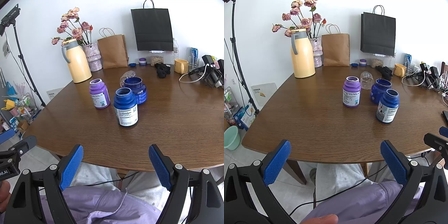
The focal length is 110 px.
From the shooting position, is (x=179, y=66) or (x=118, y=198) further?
(x=179, y=66)

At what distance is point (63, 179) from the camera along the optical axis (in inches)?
2.39

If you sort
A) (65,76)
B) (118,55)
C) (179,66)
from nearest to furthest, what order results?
(179,66) < (118,55) < (65,76)

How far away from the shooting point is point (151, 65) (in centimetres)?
68.6

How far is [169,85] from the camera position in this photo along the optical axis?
17.28 inches

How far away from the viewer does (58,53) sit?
887 mm

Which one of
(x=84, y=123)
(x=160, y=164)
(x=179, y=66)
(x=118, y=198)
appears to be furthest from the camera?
(x=179, y=66)

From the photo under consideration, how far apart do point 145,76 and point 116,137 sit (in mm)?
429

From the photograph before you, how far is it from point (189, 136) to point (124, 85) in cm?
25.6

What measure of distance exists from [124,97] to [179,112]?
19.7 cm

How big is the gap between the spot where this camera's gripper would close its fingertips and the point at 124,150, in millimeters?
130

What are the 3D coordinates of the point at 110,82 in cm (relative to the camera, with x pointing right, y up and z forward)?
(-0.9, 16.9, 58.2)

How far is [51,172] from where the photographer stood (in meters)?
0.061

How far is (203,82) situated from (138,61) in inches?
20.79

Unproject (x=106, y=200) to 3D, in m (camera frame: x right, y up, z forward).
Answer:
(-0.016, -0.215, 0.191)

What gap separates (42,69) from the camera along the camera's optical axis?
1.071m

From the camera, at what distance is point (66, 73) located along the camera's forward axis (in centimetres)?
103.3

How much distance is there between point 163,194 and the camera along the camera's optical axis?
22.3 centimetres

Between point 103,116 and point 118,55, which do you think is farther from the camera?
point 118,55

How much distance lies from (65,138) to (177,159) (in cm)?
32.8

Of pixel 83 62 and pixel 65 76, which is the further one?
pixel 65 76

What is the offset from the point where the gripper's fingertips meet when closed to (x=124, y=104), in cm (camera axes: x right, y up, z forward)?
(2.3, 6.0, 13.0)

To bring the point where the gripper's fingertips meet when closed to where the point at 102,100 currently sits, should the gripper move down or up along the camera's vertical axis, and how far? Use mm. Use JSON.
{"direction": "up", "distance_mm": 83}

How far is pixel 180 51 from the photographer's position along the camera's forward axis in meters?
0.597

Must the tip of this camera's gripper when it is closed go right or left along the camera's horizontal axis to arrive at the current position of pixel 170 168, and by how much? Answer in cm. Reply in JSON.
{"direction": "right", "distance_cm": 3.9}

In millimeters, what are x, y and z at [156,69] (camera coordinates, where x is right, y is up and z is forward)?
(292, 288, 626)

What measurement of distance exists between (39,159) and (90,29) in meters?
1.642
